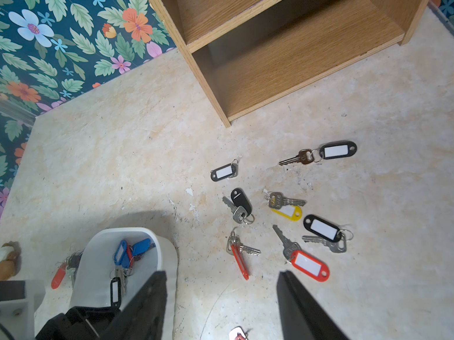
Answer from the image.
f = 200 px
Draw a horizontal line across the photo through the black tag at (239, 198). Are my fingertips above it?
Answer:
no
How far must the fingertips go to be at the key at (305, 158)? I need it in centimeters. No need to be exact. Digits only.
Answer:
27
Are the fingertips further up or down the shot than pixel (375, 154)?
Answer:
down
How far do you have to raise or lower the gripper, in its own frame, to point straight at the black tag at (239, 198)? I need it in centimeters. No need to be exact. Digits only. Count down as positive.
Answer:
10
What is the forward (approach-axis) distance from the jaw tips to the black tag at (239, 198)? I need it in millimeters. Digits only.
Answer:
211
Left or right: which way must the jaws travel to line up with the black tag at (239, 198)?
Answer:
right
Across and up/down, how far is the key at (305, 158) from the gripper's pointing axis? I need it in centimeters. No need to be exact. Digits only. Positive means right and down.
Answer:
14, 3
